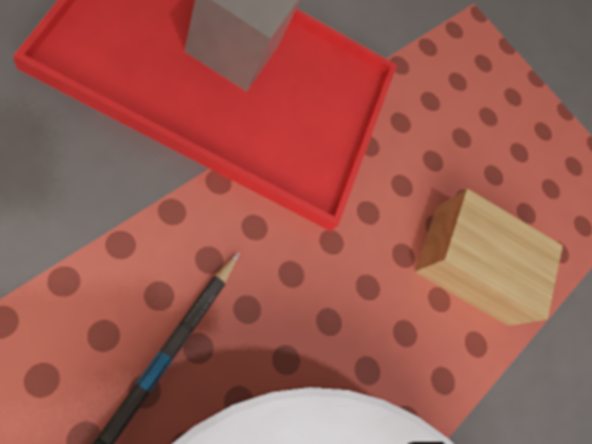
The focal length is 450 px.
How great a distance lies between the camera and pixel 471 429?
27.1 cm

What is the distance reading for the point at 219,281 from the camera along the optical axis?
23.6 cm

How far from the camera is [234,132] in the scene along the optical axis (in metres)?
0.28

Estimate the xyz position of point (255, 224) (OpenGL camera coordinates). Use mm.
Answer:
(-25, -2, -265)

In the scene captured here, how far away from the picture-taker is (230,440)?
0.625 ft

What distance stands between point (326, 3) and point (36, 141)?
22.9cm

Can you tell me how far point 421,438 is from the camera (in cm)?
20.5

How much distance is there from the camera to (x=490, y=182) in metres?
0.34

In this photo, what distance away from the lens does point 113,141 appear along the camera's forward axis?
24.9 cm

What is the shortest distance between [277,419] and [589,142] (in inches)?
13.46

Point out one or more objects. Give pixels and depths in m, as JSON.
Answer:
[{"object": "block", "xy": [490, 259], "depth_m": 0.283}, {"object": "cube", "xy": [241, 15], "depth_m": 0.250}, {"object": "pencil", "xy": [156, 370], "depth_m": 0.208}, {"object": "tray", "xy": [190, 104], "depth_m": 0.273}]

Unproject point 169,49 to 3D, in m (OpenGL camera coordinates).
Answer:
(-0.080, 0.107, -0.281)

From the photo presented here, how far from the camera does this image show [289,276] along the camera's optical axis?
0.26 metres
